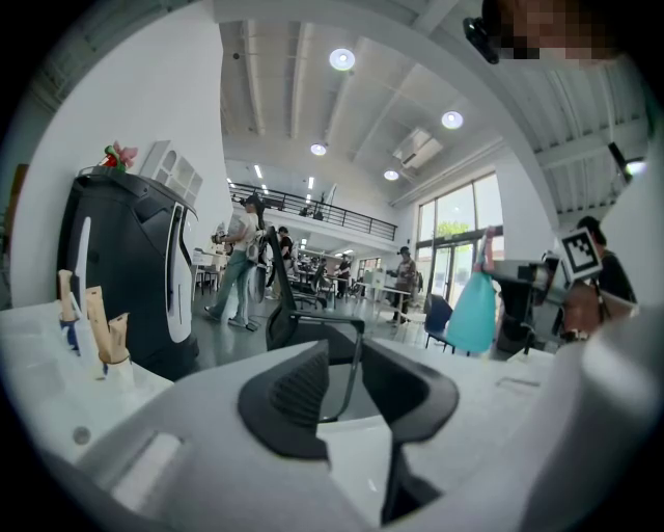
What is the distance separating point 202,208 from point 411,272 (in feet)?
12.651

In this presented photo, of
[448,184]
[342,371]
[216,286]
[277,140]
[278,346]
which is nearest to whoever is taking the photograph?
[278,346]

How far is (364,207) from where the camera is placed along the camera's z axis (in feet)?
20.197

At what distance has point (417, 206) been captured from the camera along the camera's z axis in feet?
18.335

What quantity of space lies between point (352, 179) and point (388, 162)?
156.7 centimetres

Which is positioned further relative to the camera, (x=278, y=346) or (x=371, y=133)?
(x=371, y=133)

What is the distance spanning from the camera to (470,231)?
361.8cm

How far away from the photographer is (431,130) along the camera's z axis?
3309 mm

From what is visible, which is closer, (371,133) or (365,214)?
(371,133)

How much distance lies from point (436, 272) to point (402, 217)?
9.176ft

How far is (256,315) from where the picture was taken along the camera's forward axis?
6.826 ft

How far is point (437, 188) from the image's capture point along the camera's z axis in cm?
446.8

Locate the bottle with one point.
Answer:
(475,311)

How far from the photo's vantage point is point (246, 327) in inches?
61.69

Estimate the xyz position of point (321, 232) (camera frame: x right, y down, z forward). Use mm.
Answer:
(-578, -1106, 5509)

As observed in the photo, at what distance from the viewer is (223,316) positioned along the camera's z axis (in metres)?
1.659

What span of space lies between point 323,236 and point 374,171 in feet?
11.410

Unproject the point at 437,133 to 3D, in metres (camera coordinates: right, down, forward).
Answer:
(2.930, -3.802, 3.318)
